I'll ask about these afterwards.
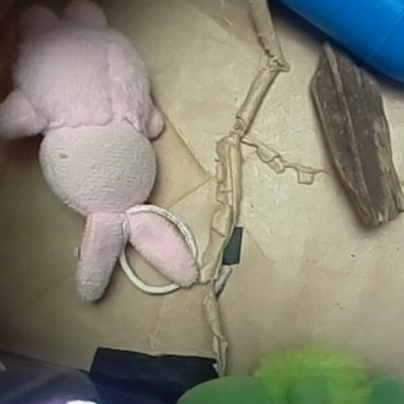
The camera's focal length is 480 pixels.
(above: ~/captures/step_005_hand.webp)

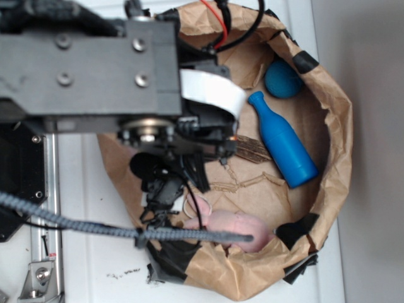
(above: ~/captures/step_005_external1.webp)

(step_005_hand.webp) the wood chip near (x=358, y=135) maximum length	0.066m
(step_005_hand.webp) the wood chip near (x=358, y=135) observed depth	0.162m
